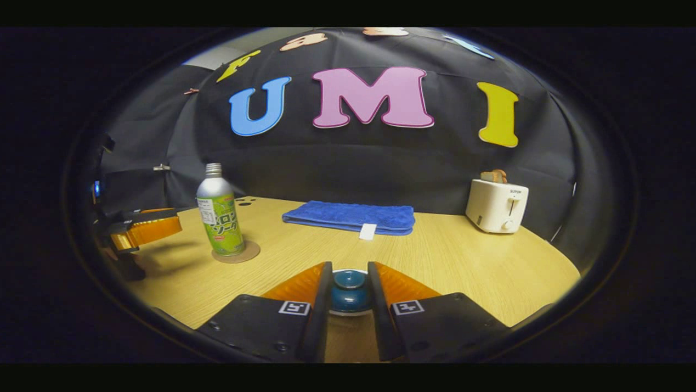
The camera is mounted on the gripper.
The spot at <279, 115> appears at a camera distance of 502 mm.
Along the camera's viewing axis, the blue teacup lid at <349, 289> is 106 mm out.
The 3D distance between the bottle at <216, 212> and the blue teacup lid at <349, 289> comes to 221 mm.
The distance separating the spot at <400, 247> and the spot at <445, 267> is roughly 101 mm.
From the camera's viewpoint, the closer of the spot at <453, 296> and the bottle at <216, 212> is the spot at <453, 296>.
